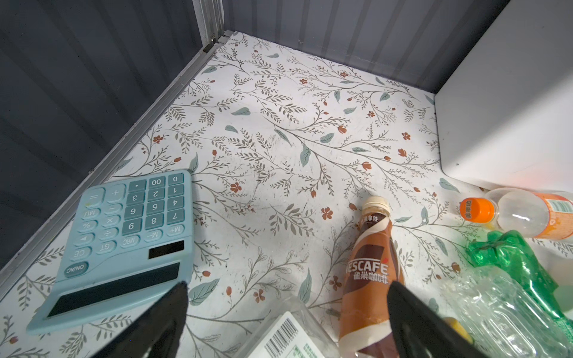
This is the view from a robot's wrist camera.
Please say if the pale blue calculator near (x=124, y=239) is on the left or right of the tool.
Left.
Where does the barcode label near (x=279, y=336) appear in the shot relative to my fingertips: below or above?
Below.
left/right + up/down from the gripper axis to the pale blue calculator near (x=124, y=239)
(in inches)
Left by 6.5 in; down by 2.2 in.
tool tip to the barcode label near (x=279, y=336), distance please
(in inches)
4.2 in.
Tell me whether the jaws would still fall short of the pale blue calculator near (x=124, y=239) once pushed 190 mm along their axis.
No.
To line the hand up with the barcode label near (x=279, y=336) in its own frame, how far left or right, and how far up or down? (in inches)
Left by 0.2 in; down by 3.9 in.
